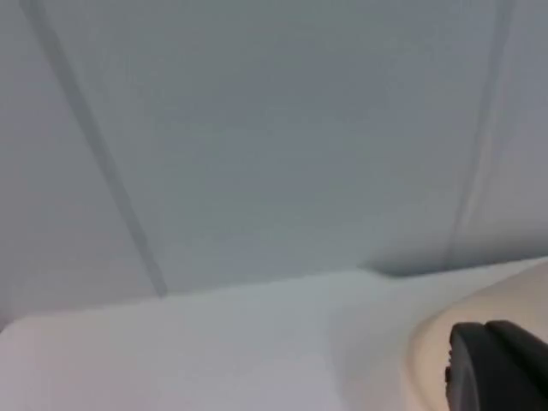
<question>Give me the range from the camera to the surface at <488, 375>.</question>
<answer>About 0.092 metres.</answer>
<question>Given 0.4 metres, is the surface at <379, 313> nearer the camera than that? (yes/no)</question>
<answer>No.</answer>
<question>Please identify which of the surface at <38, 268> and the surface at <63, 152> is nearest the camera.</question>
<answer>The surface at <63, 152>.</answer>
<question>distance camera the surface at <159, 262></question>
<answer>About 0.638 metres.</answer>
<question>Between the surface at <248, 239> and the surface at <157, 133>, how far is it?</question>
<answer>About 0.191 metres.</answer>
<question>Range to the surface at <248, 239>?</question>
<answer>About 0.637 metres.</answer>
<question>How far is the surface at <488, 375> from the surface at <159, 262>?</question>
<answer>About 0.576 metres.</answer>
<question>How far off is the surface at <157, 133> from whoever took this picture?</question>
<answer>About 0.501 metres.</answer>
